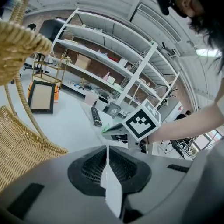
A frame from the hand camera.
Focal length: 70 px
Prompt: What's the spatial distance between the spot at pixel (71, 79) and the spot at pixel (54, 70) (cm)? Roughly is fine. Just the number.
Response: 66

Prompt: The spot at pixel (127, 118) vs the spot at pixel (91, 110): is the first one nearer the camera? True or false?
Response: True.

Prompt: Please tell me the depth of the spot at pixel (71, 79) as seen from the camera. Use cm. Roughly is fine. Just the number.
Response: 165

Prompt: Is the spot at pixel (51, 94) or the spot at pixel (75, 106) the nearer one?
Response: spot at pixel (51, 94)

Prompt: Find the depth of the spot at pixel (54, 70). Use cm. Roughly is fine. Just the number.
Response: 141

